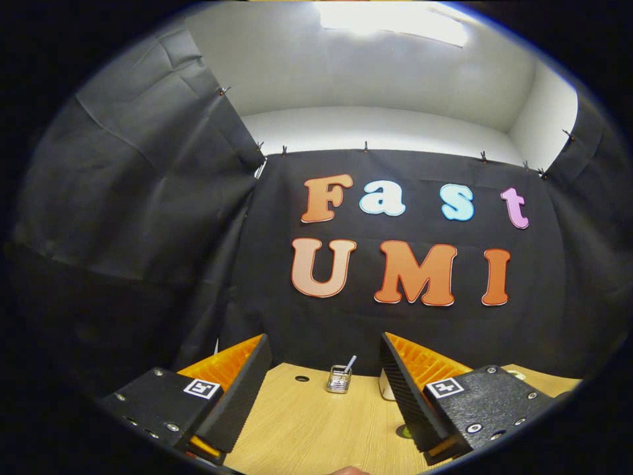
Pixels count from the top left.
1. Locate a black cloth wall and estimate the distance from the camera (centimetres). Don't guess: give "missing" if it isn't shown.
(x=414, y=323), 73.6 cm
